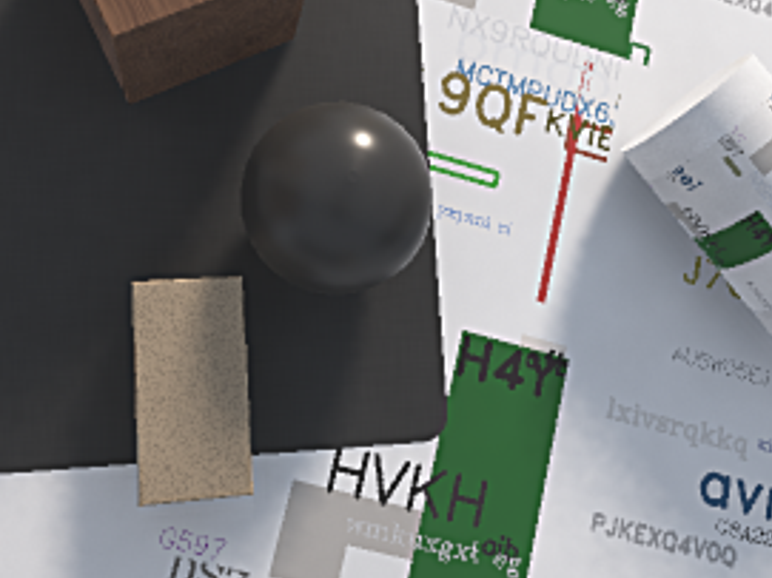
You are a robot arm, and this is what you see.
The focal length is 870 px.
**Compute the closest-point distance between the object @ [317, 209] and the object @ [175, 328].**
1 centimeter.

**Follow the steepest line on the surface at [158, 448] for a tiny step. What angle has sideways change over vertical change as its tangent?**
90 degrees.

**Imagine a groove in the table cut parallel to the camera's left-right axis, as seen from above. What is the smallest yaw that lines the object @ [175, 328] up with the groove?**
85 degrees.

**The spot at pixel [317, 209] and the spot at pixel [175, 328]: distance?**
7 centimeters.

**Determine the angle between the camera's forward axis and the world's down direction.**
13 degrees.

